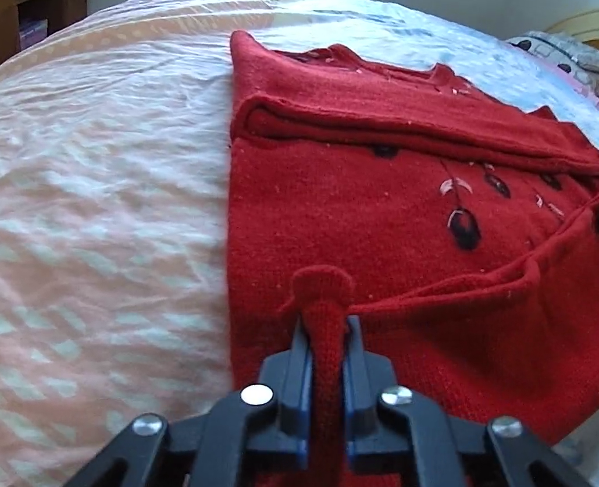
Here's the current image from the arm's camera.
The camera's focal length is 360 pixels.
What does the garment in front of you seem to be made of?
It seems to be made of a soft knitted fabric, such as wool or a similar yarn.
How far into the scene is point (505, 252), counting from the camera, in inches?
6.9
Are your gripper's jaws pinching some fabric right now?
Yes, the jaws are pinching a fold of the fabric.
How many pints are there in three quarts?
Six pints
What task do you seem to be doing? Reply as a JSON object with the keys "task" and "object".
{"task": "folding clothes", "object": "red sweater"}
